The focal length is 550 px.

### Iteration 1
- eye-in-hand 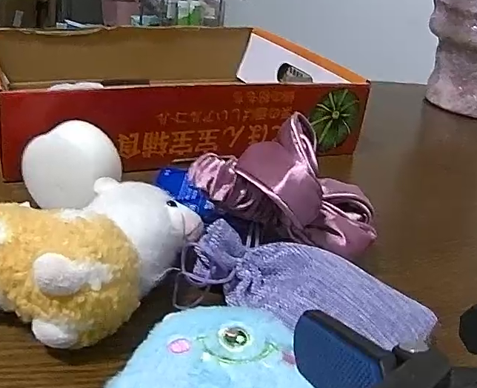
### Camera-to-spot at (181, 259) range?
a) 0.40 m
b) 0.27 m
b


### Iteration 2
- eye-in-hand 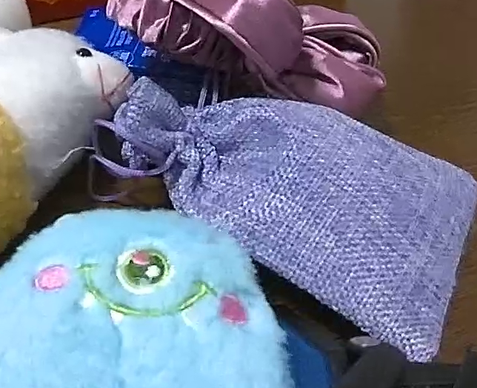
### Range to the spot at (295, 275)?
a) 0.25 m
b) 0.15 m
b

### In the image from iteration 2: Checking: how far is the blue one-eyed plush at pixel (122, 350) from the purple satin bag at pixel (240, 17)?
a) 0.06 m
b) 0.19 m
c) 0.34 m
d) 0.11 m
d

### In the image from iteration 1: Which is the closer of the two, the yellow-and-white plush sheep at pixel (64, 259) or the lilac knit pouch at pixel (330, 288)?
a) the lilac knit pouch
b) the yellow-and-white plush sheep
b


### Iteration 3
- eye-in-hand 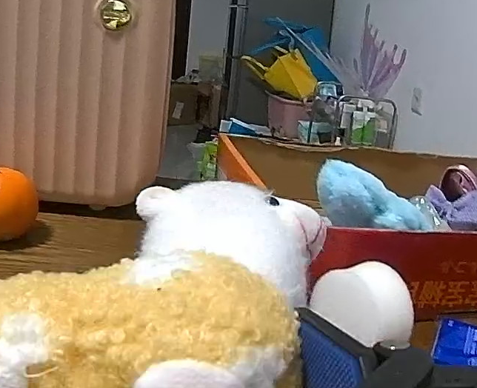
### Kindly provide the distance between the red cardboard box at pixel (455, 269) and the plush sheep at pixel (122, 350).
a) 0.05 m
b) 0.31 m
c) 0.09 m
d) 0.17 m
b

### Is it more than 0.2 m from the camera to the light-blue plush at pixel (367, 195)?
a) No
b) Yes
b


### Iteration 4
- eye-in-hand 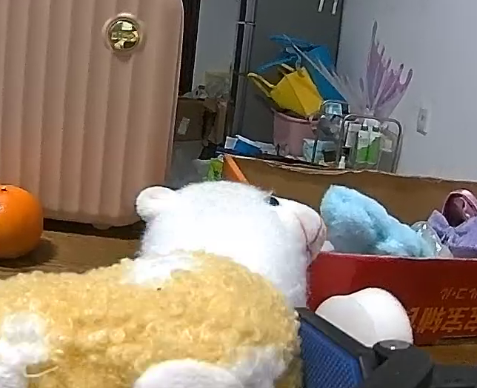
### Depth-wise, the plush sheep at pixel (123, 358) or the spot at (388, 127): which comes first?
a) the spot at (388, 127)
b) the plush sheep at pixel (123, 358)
b

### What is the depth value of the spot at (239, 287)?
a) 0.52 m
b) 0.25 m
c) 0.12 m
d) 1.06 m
c


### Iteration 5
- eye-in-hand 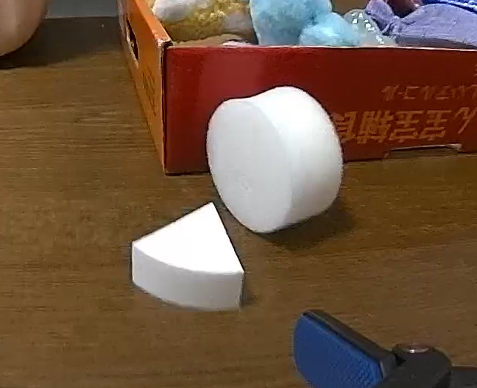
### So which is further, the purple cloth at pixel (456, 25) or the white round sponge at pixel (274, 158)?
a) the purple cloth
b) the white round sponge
a

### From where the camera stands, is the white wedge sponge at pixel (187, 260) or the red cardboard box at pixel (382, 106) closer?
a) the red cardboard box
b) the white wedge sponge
b

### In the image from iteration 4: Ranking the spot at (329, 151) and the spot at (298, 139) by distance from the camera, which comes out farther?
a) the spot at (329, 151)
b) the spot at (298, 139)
b


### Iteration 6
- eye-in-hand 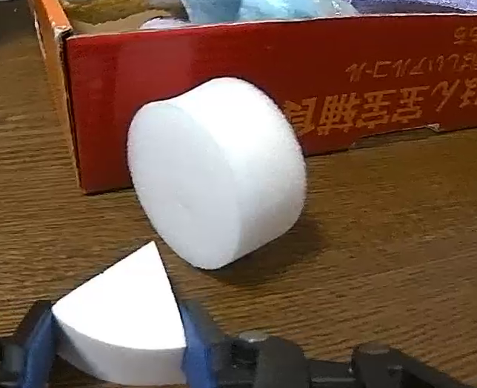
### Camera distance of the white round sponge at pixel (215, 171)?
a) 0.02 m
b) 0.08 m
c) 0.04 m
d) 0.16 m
d

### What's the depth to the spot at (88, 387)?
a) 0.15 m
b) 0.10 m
a

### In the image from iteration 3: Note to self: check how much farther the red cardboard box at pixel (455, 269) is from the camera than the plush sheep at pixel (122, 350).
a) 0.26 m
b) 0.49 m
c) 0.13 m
a

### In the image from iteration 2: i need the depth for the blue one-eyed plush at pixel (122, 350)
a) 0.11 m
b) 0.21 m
a

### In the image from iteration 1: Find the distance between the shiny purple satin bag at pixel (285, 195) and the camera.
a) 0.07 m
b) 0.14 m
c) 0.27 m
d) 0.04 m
c

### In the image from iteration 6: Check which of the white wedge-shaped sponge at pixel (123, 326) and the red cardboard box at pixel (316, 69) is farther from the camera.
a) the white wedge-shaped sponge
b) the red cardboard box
b

